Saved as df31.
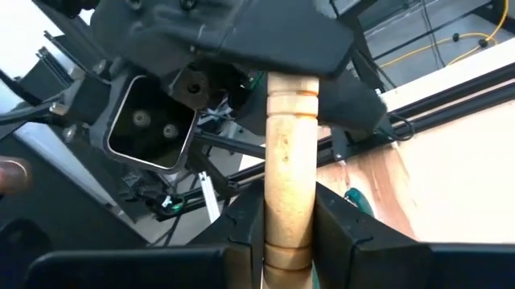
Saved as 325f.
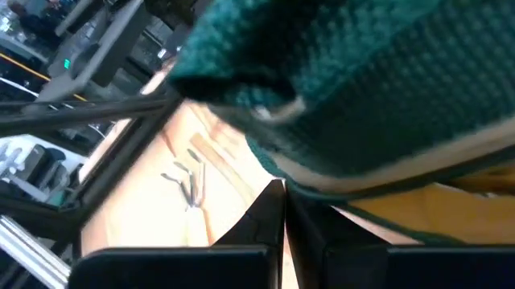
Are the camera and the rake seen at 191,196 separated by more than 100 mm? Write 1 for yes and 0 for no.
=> 1
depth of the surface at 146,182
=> Roughly 335 mm
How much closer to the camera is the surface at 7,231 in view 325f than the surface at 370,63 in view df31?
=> 615 mm
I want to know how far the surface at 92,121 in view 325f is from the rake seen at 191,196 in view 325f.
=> Roughly 184 mm
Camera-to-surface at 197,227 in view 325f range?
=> Roughly 225 mm
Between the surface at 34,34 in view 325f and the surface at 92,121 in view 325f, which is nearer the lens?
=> The surface at 92,121 in view 325f
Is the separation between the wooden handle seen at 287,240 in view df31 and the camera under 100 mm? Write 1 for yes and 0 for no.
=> 1
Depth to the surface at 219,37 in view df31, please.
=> Roughly 87 mm
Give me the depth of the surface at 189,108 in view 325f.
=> Roughly 363 mm
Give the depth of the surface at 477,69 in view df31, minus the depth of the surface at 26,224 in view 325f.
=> 194 mm
